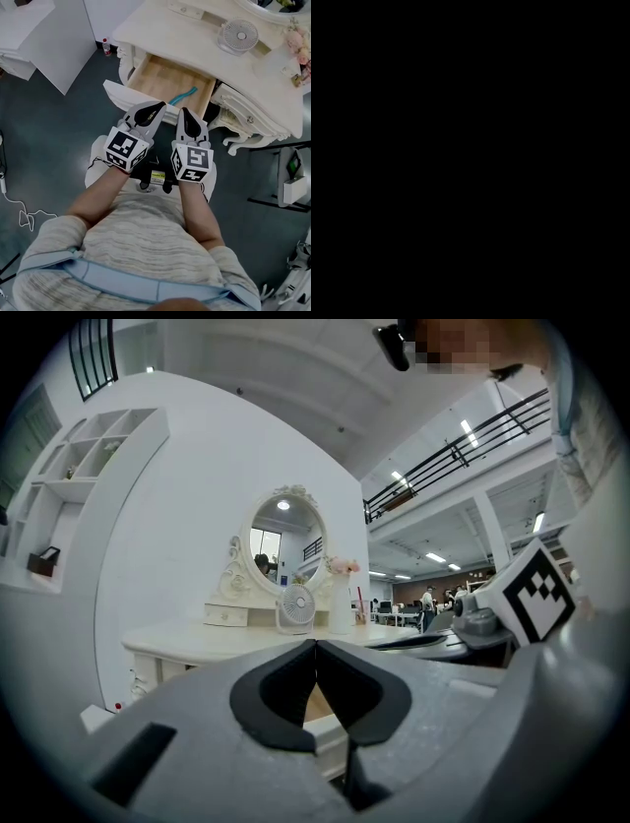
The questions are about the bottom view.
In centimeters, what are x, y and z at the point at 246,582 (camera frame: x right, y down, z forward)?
(-32.2, 6.7, 65.9)

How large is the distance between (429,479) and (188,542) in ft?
15.46

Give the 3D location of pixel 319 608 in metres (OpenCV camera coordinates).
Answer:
(0.021, 0.201, 0.712)

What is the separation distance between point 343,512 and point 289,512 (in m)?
0.45

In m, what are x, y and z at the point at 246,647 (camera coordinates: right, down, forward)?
(-0.162, 0.188, 0.309)

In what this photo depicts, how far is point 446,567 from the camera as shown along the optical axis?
210.22 inches

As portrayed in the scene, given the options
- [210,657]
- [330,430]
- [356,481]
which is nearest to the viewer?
[210,657]

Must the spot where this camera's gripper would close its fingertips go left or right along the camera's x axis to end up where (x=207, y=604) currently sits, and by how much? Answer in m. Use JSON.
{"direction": "left", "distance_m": 0.411}

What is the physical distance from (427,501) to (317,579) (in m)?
3.10

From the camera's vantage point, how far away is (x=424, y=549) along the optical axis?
15.275 ft

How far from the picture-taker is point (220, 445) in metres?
0.72

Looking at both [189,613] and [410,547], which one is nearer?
[189,613]

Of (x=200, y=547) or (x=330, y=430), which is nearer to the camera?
(x=200, y=547)

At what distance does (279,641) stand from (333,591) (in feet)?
0.95

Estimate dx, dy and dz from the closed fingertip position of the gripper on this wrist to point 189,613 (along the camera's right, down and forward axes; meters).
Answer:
(-0.565, 0.146, 0.420)

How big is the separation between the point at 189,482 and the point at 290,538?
0.68 meters

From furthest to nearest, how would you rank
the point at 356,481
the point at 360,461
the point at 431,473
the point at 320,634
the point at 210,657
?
the point at 360,461 > the point at 431,473 > the point at 356,481 > the point at 320,634 > the point at 210,657

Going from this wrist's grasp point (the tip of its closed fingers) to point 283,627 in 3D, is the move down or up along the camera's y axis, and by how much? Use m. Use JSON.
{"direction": "down", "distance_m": 0.149}

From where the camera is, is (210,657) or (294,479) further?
(294,479)

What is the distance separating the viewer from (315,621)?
2.222 feet

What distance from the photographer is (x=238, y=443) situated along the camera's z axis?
780 millimetres

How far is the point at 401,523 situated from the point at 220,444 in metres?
3.65

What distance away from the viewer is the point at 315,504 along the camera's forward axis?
937 mm

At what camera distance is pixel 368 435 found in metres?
3.60

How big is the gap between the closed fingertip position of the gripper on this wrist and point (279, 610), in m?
0.40

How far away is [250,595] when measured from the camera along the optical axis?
25.82 inches

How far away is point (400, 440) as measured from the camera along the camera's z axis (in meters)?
2.89
